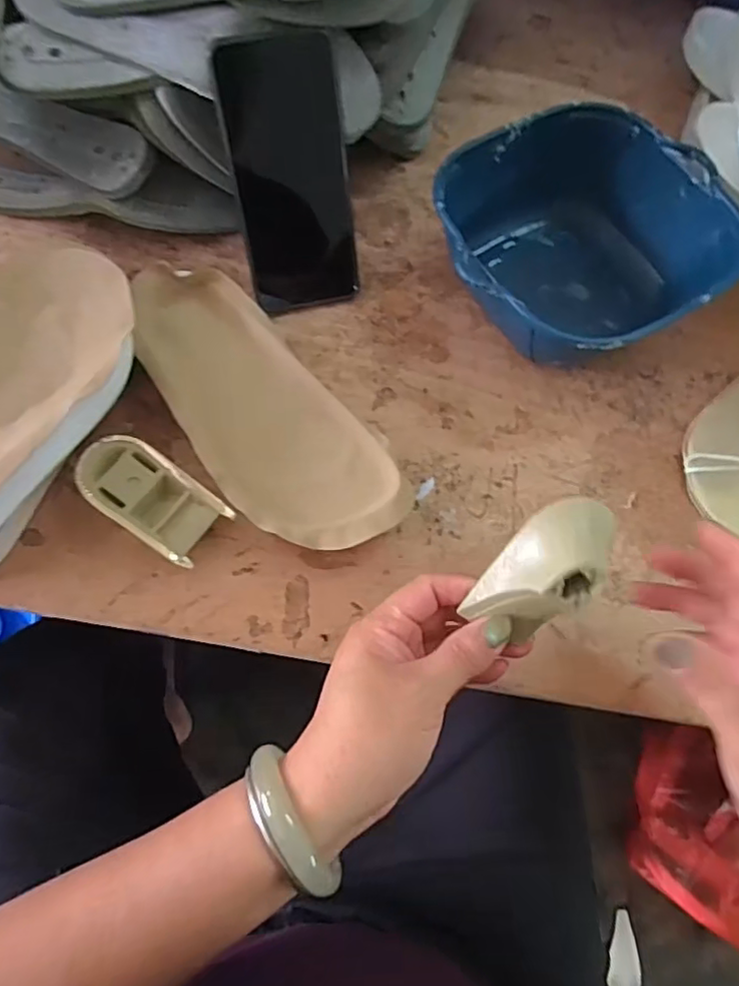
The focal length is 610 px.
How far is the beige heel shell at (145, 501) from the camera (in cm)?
38.1
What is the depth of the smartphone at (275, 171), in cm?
41.1
